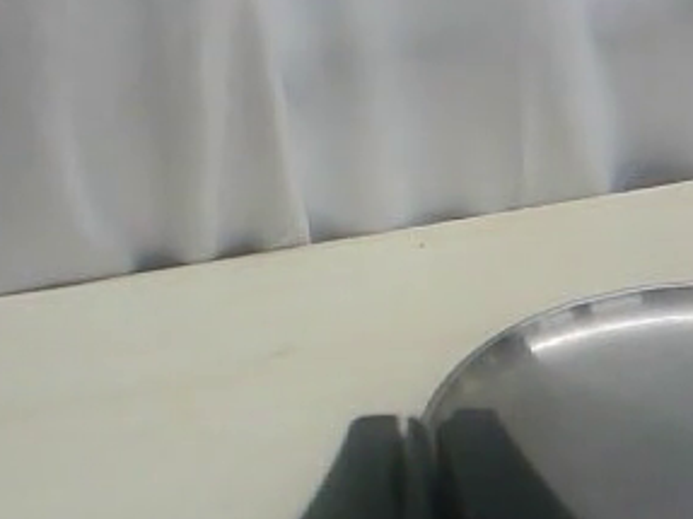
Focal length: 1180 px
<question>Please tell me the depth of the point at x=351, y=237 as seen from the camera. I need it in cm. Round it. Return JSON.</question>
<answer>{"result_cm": 71}</answer>
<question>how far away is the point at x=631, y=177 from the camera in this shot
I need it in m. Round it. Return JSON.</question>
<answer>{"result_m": 0.73}</answer>
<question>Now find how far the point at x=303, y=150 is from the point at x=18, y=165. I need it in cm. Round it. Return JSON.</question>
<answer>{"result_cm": 15}</answer>
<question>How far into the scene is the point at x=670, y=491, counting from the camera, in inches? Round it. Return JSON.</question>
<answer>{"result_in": 17}</answer>
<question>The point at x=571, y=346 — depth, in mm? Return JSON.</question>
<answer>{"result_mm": 536}</answer>
